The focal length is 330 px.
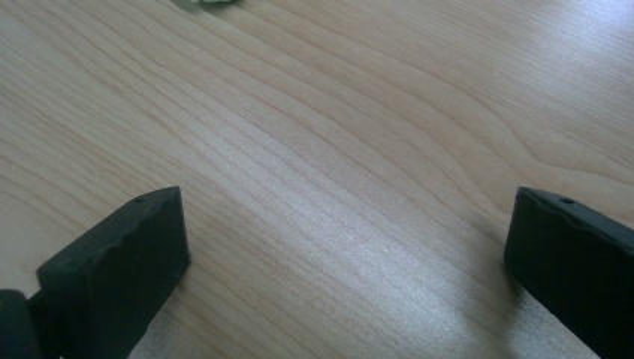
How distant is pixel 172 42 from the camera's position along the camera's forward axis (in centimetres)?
13.6

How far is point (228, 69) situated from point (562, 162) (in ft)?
0.415

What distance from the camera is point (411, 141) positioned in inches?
4.48

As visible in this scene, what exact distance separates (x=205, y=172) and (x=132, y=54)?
0.067 meters

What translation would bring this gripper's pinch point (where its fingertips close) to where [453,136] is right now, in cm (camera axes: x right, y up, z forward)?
(4.0, 2.1, 0.2)

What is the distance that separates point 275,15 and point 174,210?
0.344 ft

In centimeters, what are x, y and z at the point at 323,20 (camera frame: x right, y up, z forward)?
(0.3, 7.0, 14.2)

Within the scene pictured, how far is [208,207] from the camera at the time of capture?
10.3cm

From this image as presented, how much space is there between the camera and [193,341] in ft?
0.283

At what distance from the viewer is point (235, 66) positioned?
0.425ft

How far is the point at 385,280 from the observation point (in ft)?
0.305

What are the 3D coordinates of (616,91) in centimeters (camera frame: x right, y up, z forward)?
(11.5, 3.3, 12.4)

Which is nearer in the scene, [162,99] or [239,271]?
[239,271]

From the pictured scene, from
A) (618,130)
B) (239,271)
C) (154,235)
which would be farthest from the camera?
(618,130)

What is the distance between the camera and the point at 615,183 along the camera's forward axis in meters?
0.107

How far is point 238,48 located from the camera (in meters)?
0.134

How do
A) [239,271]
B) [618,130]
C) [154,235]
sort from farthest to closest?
[618,130]
[239,271]
[154,235]

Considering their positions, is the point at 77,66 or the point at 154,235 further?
the point at 77,66

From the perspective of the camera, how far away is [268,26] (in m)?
0.140

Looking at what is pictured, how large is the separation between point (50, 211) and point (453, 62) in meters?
0.154

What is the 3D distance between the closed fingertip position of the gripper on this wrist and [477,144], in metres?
0.051

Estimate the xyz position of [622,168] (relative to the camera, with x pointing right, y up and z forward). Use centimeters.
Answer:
(10.3, 0.4, 10.9)

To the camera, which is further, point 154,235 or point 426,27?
point 426,27

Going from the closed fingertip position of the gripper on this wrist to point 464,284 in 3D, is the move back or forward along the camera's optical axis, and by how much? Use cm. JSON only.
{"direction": "back", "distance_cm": 2.0}

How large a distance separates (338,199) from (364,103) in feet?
0.131

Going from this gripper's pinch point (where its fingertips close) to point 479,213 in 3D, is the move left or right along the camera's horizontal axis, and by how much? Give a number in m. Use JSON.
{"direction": "right", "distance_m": 0.042}

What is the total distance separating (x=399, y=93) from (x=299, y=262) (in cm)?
7.3
